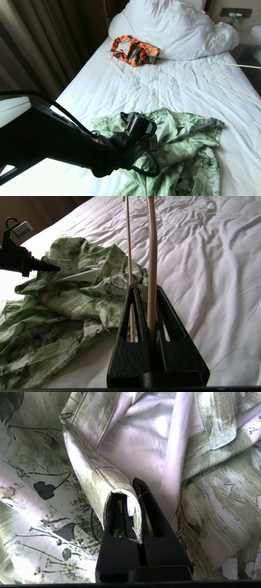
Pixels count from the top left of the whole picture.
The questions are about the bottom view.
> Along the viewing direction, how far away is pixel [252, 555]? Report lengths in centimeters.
23.3
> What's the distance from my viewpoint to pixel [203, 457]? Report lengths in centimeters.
20.0
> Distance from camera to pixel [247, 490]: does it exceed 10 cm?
Yes.
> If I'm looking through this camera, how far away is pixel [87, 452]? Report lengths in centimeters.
13.9
